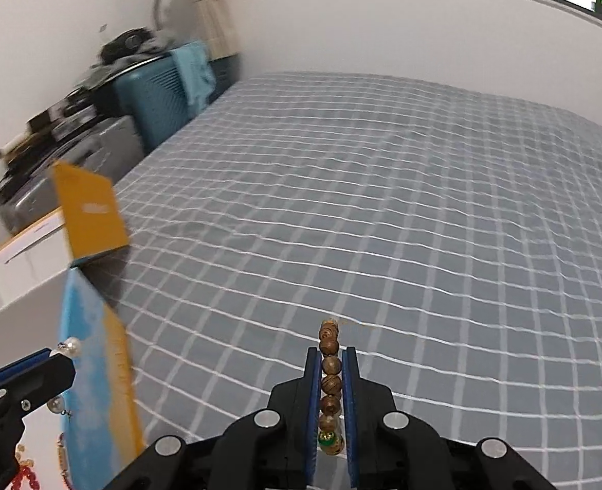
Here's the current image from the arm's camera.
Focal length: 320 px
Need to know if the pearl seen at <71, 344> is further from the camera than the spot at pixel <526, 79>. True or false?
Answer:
False
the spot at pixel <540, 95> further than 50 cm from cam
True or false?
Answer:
True
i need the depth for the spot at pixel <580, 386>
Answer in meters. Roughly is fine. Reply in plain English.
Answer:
Seen from the camera, the spot at pixel <580, 386> lies at a depth of 0.22 m.
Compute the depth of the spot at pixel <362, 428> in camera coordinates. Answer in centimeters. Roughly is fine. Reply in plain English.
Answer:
From the viewpoint of this photo, the spot at pixel <362, 428> is 7 cm away.
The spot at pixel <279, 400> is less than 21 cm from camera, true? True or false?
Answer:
True
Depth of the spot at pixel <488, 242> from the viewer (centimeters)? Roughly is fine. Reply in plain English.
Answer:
From the viewpoint of this photo, the spot at pixel <488, 242> is 42 cm away.
